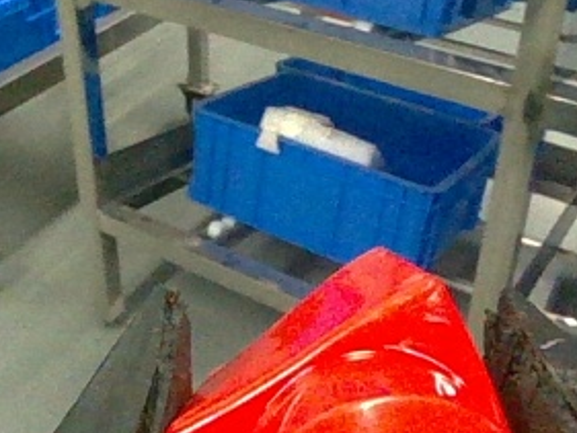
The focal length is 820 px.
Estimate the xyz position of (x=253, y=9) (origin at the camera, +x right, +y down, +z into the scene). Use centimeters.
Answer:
(-4.4, -25.6, 99.8)

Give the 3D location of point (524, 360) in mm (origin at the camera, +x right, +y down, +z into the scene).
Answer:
(23, 14, 85)

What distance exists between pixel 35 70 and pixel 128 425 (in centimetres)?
151.0

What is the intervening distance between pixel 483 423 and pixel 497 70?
839mm

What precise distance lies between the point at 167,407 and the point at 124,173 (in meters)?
1.361

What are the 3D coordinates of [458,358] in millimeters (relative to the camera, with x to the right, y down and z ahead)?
(17, 14, 87)

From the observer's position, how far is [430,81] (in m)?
0.893

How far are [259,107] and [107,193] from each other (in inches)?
12.23

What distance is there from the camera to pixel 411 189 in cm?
116.1

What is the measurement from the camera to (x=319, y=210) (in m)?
1.251

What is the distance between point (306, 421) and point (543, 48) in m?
0.802

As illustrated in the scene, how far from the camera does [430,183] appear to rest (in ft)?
4.838

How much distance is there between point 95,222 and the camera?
1.352 m

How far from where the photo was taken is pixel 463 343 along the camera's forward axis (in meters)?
0.088

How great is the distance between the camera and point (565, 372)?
8.0cm

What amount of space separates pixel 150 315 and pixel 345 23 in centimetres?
93.6

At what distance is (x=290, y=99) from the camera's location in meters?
1.538

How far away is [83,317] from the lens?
1.526 m
